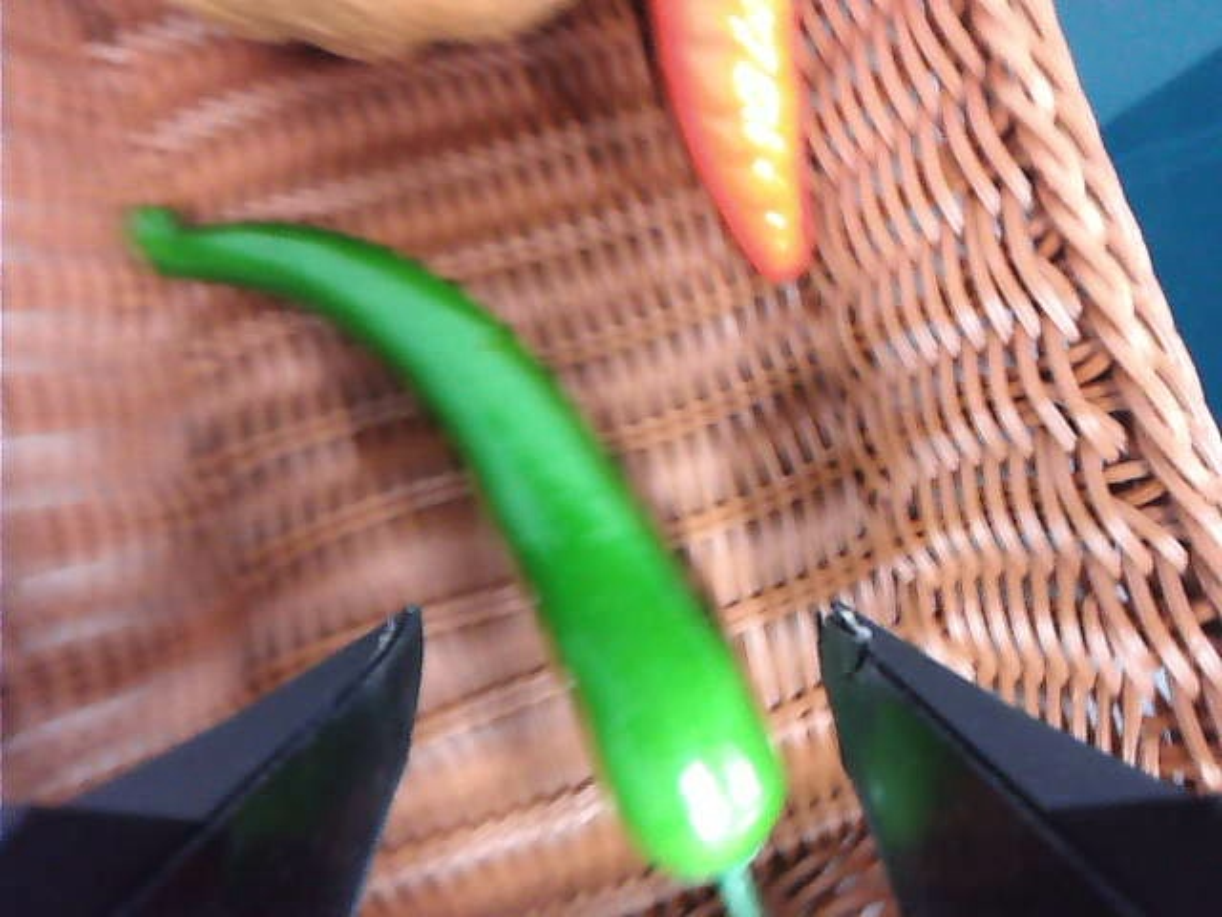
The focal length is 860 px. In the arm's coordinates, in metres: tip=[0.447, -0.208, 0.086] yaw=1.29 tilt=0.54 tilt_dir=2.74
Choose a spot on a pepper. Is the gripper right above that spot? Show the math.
Pepper: at (518, 490)
Spot straight below the gripper: (621, 659)
Offset right in the image ≈ -0.019 m
Offset up in the image ≈ 0.029 m
Image right, in the arm's axes = (cos(yaw), sin(yaw)) = (cos(1.29), sin(1.29)) = (0.277, 0.961)
Image up, in the arm's axes = (-sin(yaw), cos(yaw)) = (-0.961, 0.277)
Move = offset right × image right + offset up × image up = -0.019 × (0.277, 0.961) + 0.029 × (-0.961, 0.277) = (-0.033, -0.010) m
Goal = tip + move = (0.447, -0.208) + (-0.033, -0.010) = (0.414, -0.218) m
Length of the move = √((-0.033)² + (-0.010)²) = 0.034 m
Lined up (within 0.02 m)? 0.034 ≥ 0.02, so no
